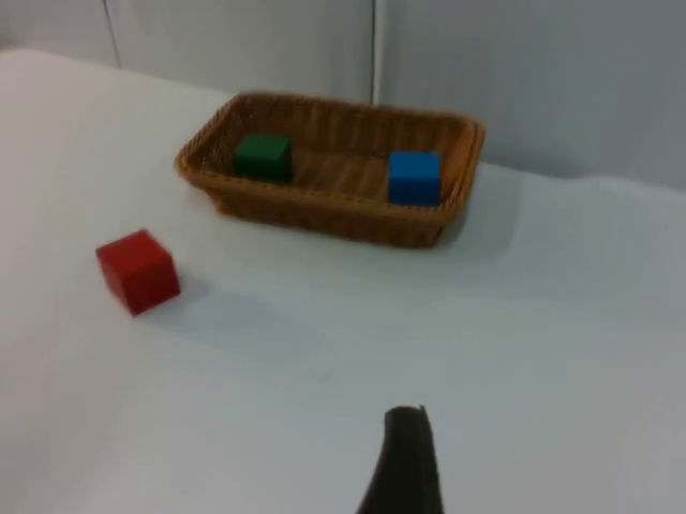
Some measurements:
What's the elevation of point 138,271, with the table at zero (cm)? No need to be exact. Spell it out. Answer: Four centimetres
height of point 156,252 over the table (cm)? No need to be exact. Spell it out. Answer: Five centimetres
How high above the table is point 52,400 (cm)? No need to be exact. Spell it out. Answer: Zero centimetres
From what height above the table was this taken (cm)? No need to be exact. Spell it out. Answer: Forty-one centimetres
